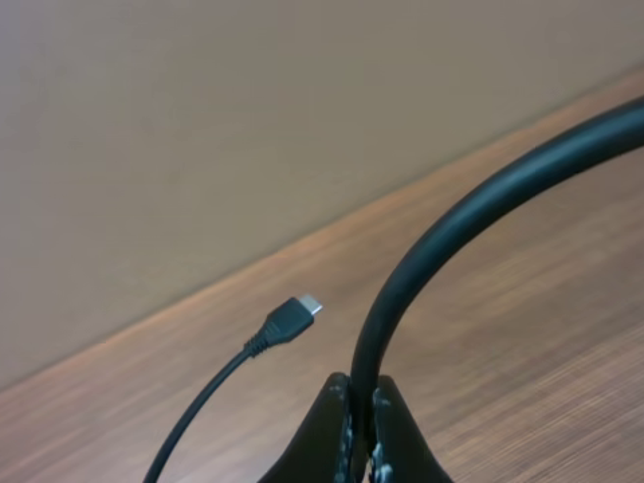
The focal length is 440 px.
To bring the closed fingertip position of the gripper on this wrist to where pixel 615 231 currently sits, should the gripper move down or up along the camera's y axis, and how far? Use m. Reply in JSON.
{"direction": "up", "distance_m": 0.042}

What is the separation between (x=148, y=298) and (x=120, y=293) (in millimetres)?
26

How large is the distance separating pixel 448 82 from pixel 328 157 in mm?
129

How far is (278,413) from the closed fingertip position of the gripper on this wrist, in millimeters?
254

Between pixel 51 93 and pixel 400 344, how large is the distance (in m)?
0.301

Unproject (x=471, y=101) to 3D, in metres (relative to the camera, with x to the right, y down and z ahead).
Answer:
(0.143, -0.134, 0.403)

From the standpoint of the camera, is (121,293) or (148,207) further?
(121,293)

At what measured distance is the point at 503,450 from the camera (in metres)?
0.250

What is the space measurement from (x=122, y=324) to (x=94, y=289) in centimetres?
5.3

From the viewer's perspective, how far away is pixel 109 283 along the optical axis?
1.389 feet

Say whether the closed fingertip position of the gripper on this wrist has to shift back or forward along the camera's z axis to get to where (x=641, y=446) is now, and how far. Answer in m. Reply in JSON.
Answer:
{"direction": "forward", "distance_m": 0.128}

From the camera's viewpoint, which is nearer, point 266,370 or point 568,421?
point 568,421

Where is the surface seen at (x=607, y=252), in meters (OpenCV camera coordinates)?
(0.214, 0.009, 0.305)

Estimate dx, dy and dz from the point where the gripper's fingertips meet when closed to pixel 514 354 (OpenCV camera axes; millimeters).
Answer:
(123, 44, 190)

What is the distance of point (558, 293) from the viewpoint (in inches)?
11.82

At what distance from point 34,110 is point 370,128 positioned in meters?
0.254

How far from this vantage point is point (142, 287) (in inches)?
17.20

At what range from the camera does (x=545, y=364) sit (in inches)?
10.72

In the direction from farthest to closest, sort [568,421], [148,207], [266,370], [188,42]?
[148,207]
[266,370]
[188,42]
[568,421]

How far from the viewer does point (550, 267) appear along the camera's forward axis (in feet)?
1.035

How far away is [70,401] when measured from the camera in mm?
421

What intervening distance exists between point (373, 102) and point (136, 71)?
0.610 ft

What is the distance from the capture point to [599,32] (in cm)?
39.2

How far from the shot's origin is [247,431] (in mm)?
328

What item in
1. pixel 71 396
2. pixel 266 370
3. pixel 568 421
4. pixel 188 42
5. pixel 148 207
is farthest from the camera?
pixel 71 396

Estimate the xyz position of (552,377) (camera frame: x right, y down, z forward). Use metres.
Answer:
(0.148, 0.088, 0.265)
